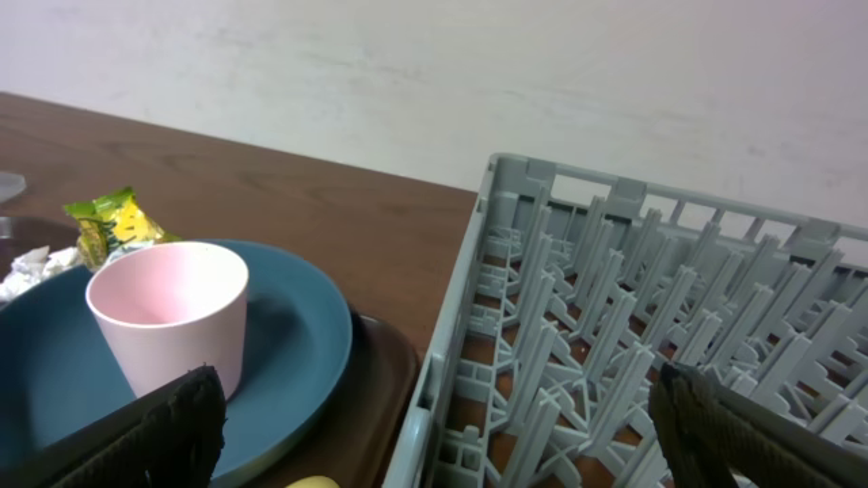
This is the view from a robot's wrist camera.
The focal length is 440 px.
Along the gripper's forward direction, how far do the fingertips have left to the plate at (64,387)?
12.5 centimeters.

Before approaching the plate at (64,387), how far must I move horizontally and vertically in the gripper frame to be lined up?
Left by 21.7 centimeters, then down by 11.4 centimeters.

